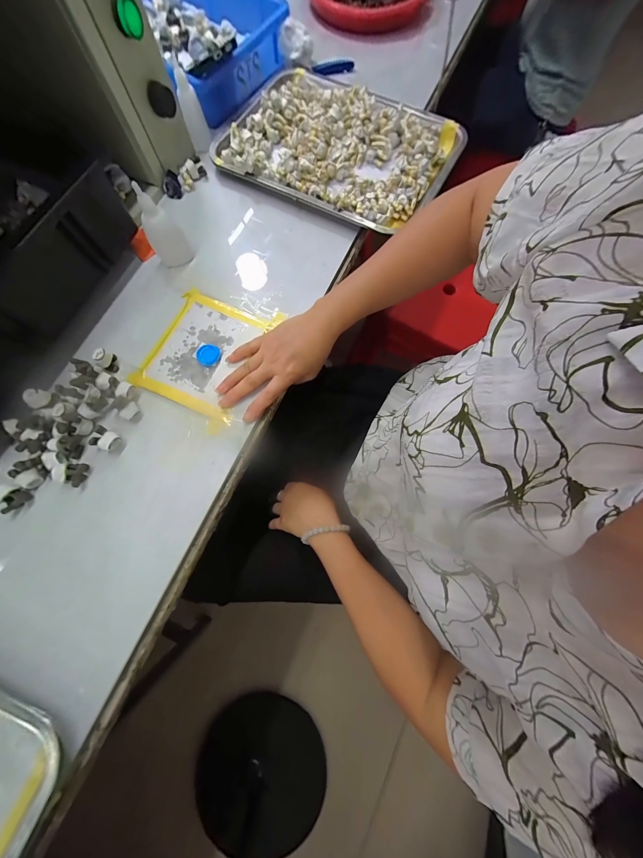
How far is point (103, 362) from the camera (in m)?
0.323
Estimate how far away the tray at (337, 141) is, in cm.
43.0
